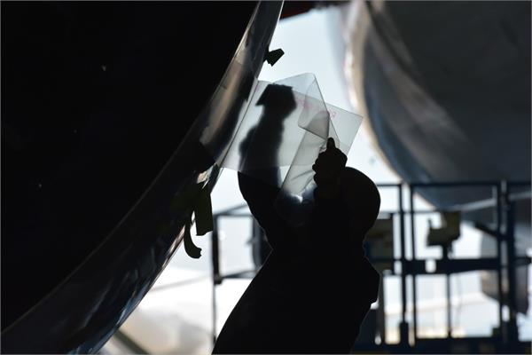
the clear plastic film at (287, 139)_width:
0.35 m.
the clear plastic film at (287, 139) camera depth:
4.23 m.
